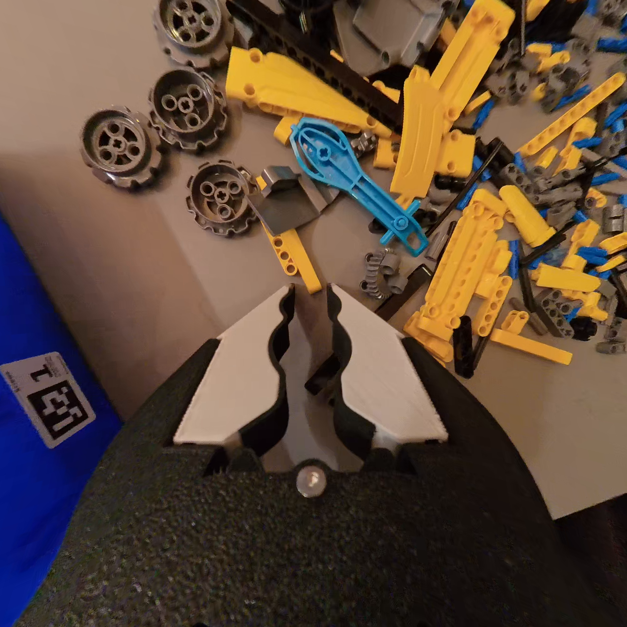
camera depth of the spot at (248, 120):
5.8 in
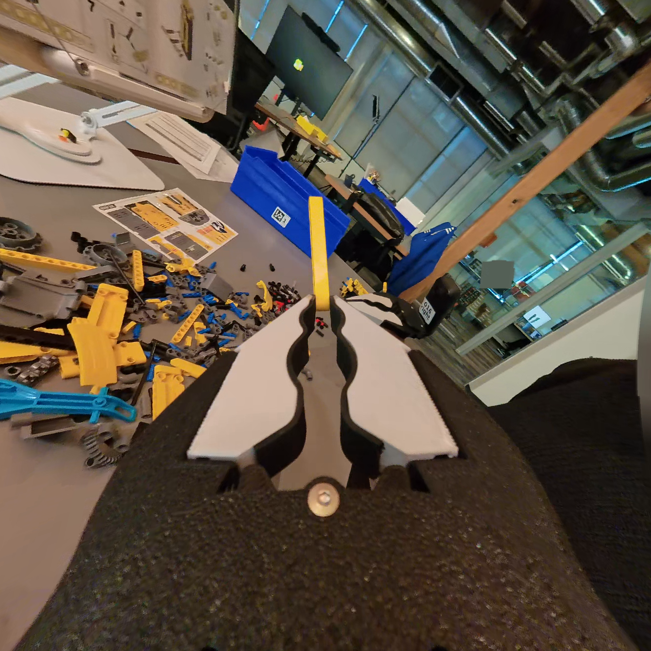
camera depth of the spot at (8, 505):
6.0 in
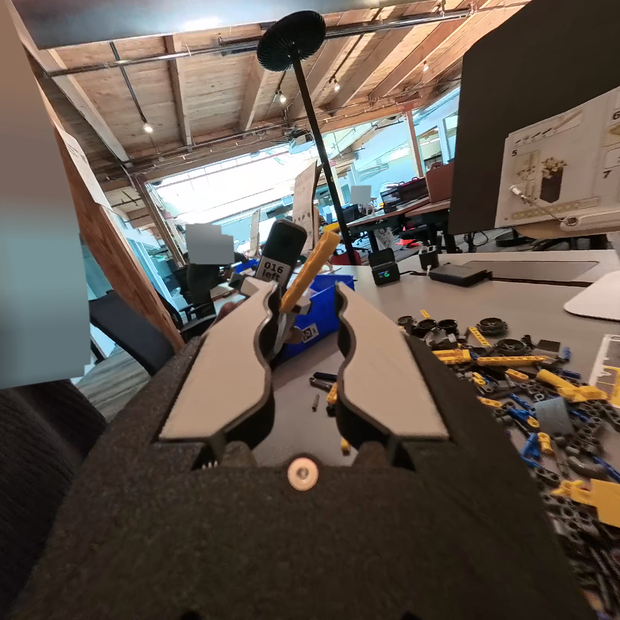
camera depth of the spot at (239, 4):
74.2 in
